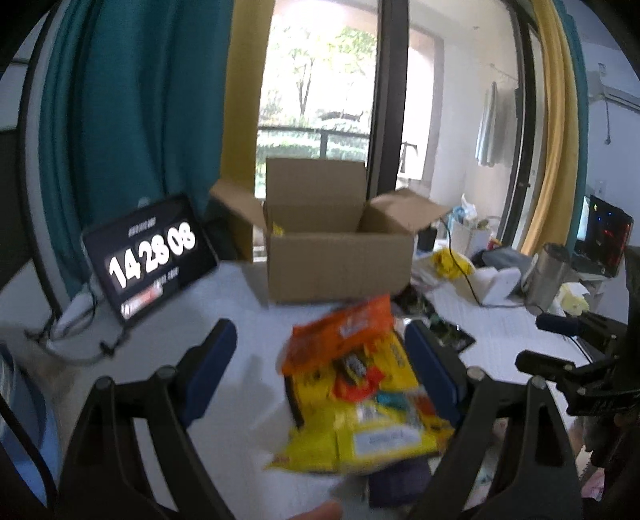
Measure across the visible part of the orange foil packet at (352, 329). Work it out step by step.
Real size ≈ 15.4 cm
Opposite edges: (281, 358), (392, 313)
Size in the image = √((392 − 281)² + (358 − 313)²) = 120 px
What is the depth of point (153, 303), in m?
0.35
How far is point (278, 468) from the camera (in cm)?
13.7
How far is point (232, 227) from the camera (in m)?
0.54
